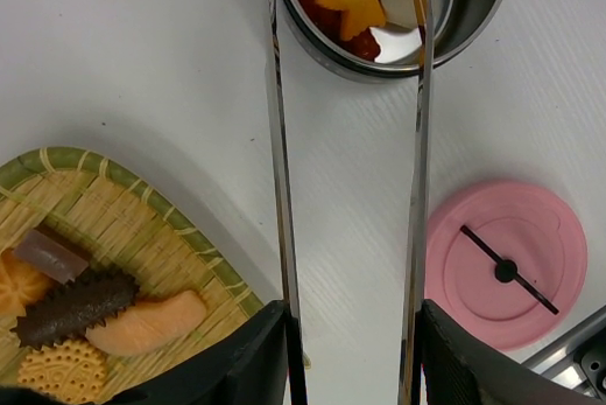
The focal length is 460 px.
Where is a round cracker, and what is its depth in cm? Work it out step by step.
Location: (69, 371)
Endpoints: (29, 353), (102, 383)
Size in pixels = √((102 − 29)² + (383 − 353)²) = 79 px
Real size ≈ 4.6 cm
Depth = focal length × real size / size in pixels = 460 × 4.6 / 79 = 26.8 cm
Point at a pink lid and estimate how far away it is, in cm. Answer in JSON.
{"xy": [533, 229], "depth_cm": 31.3}
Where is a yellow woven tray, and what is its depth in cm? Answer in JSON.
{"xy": [77, 190], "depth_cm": 26.3}
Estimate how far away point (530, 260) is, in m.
0.32
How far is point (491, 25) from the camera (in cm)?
29.2
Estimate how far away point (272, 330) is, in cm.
12.0
